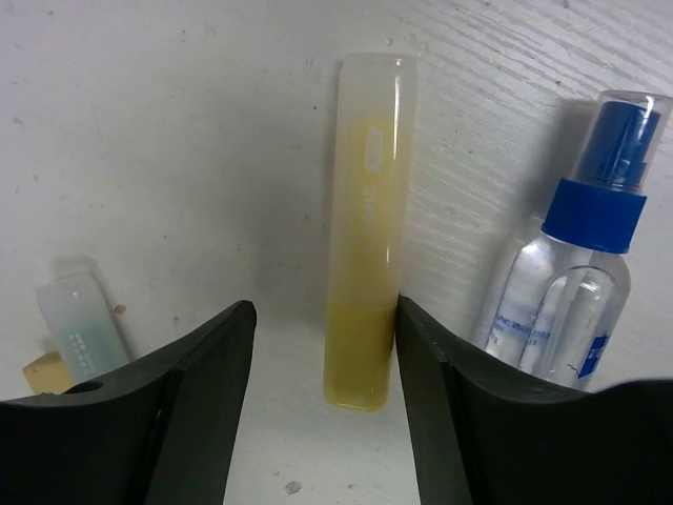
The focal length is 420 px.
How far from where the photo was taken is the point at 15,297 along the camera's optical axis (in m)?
0.18

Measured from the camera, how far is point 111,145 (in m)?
0.15

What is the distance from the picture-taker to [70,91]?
14.4 cm

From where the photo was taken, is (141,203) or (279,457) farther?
(279,457)

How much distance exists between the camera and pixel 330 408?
0.556 feet

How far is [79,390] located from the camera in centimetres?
7.2

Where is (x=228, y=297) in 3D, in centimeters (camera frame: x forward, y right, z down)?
(16.0, -4.2, 1.6)

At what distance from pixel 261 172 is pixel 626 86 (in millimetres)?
114

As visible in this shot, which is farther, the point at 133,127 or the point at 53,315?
the point at 53,315

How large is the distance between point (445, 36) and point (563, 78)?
0.120 feet

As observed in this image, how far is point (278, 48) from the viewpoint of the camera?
0.426 feet

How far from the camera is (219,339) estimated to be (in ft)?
0.35

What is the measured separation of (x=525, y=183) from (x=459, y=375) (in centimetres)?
7.8

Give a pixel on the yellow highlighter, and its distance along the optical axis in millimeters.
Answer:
[365,231], 133 millimeters

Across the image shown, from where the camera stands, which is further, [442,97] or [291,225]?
[291,225]

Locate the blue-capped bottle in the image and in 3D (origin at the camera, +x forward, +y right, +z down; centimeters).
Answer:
(574, 284), at (11.5, 6.6, 0.8)

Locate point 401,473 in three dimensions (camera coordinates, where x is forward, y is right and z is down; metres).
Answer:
(0.175, 0.027, 0.092)

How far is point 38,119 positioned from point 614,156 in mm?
188

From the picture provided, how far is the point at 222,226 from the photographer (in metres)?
0.15
